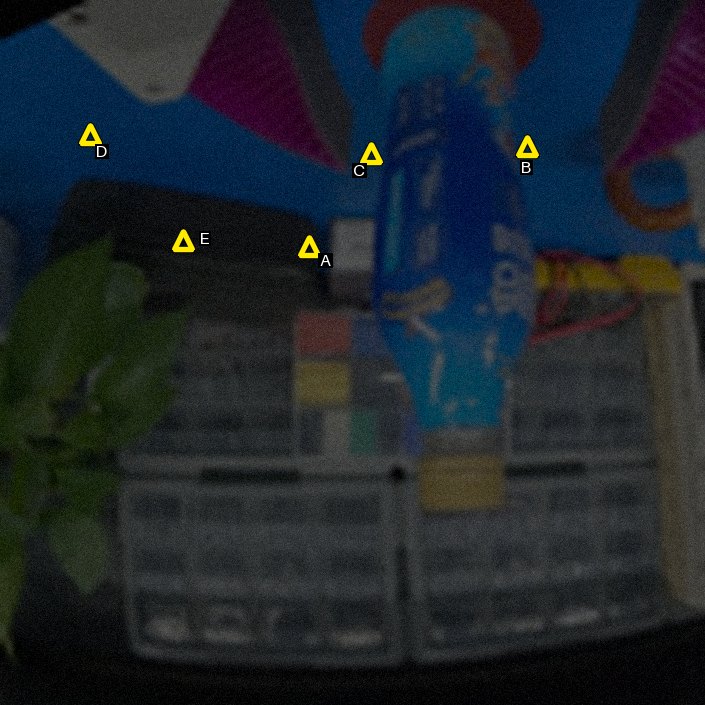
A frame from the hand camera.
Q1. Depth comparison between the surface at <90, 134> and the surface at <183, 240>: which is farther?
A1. The surface at <183, 240> is further away.

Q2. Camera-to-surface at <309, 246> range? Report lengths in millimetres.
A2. 416 millimetres.

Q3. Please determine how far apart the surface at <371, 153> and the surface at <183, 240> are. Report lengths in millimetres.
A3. Looks like 144 millimetres.

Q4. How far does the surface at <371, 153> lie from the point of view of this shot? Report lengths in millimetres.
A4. Roughly 346 millimetres from the viewpoint.

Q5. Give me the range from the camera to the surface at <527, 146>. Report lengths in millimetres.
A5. 325 millimetres from the camera.

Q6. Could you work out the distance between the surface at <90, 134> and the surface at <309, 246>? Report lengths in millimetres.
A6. The distance is about 193 millimetres.

